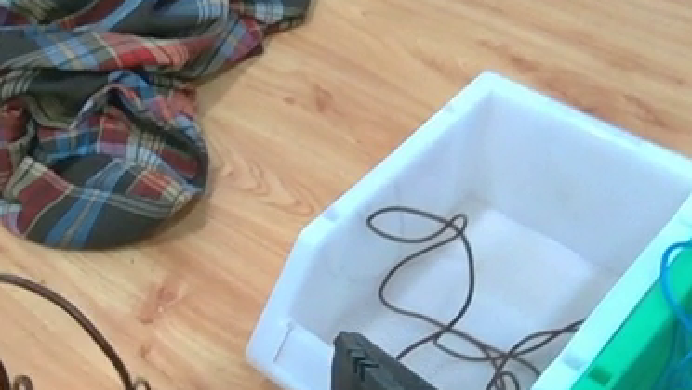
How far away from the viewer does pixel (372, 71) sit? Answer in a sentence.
Pixel (372, 71) sits about 21.5 inches away.

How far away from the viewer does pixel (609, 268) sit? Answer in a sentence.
Pixel (609, 268) sits about 17.0 inches away.

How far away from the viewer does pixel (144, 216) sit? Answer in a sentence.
Pixel (144, 216) sits about 16.7 inches away.

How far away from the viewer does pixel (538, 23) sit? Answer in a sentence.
Pixel (538, 23) sits about 23.0 inches away.

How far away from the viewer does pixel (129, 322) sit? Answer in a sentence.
Pixel (129, 322) sits about 15.8 inches away.

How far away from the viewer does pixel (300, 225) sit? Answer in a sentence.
Pixel (300, 225) sits about 17.8 inches away.

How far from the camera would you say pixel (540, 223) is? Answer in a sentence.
Pixel (540, 223) sits about 17.4 inches away.

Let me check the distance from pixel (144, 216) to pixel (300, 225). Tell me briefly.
Close to 3.5 inches.

